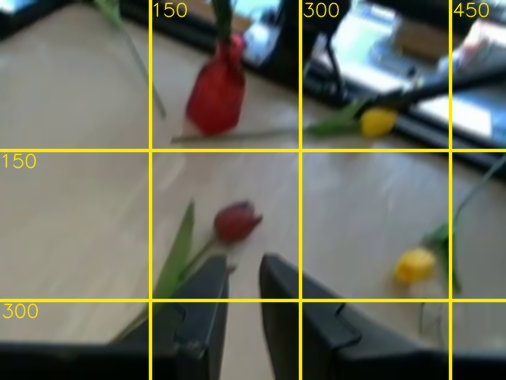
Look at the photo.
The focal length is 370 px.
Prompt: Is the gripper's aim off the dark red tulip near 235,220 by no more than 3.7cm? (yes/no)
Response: no

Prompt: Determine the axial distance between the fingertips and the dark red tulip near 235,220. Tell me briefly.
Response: Approx. 24.4cm.

